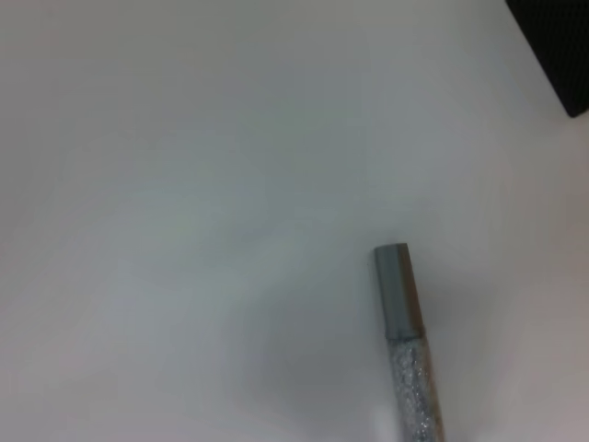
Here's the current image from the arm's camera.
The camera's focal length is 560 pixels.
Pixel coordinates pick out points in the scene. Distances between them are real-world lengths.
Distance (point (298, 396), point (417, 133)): 10.4 centimeters.
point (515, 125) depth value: 20.9 centimeters.
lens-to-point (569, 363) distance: 19.8 centimeters.
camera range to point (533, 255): 20.2 centimeters.
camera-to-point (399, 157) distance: 20.6 centimeters.
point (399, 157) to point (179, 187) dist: 8.1 centimeters.
